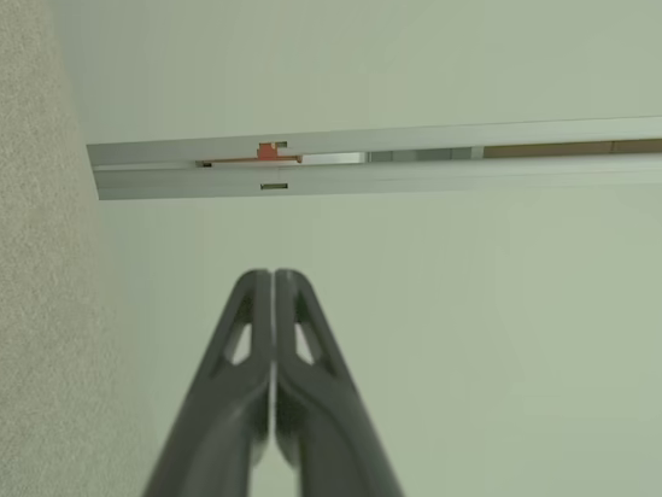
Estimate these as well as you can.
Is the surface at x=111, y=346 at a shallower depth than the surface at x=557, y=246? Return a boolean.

True

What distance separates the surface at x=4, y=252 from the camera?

I'd estimate 0.264 m.

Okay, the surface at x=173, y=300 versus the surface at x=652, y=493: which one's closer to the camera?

The surface at x=173, y=300 is closer.

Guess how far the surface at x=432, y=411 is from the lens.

Approximately 0.971 m.

